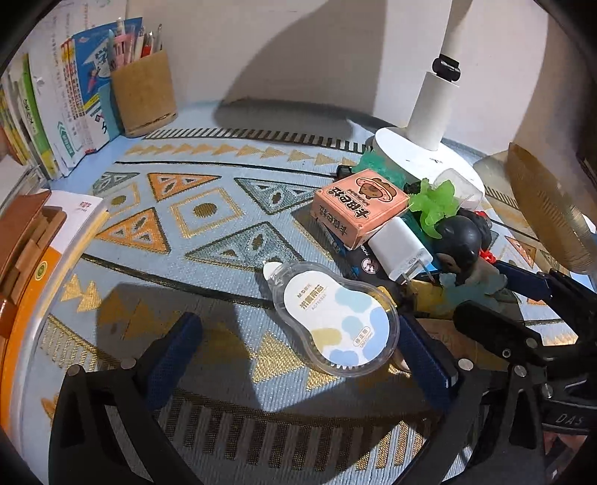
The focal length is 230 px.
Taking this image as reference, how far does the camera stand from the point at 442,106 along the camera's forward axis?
0.19 m

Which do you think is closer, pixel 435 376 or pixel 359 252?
pixel 435 376

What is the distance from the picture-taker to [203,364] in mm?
101

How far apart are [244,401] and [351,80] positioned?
378 millimetres

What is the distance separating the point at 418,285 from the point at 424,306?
1.4 cm

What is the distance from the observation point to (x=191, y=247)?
14.4 cm

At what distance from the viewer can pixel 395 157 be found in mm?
213

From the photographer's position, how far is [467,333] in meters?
0.09

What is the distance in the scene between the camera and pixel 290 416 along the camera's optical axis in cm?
8.9

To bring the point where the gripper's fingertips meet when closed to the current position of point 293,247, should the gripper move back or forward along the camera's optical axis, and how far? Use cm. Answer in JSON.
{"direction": "forward", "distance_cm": 2.1}

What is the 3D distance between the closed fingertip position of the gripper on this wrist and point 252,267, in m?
0.04

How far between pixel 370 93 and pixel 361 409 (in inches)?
14.56

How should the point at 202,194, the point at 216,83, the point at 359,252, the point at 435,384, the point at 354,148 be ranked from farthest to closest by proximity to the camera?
the point at 216,83, the point at 354,148, the point at 202,194, the point at 359,252, the point at 435,384

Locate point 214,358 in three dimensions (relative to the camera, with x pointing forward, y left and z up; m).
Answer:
(0.103, 0.042, -0.056)

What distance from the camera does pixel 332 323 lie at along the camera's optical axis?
10.4 centimetres

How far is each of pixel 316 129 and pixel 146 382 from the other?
1.004 ft

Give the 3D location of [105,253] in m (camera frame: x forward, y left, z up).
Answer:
(0.133, 0.148, -0.003)

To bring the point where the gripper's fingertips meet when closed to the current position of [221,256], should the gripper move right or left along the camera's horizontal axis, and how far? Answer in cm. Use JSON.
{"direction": "left", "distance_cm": 4.8}

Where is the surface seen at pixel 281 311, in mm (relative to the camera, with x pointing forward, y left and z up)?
(122, 8, -34)

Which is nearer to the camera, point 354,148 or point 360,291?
point 360,291

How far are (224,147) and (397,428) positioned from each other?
0.930 feet

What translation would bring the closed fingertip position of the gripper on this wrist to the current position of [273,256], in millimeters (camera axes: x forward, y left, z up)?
(15, 14, 30)

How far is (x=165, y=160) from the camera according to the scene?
0.21 metres

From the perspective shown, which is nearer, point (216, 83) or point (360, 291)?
point (360, 291)

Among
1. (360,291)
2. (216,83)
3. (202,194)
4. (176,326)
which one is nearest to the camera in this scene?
(176,326)

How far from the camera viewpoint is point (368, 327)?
101 mm

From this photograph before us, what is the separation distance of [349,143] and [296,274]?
206 mm
